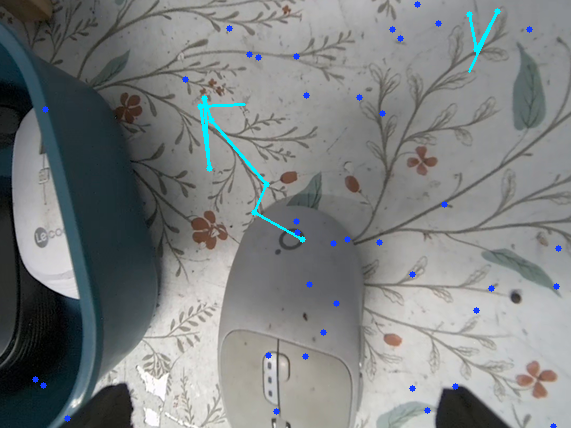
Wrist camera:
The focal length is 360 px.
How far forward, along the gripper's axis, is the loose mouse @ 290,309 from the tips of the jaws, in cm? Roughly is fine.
5 centimeters.
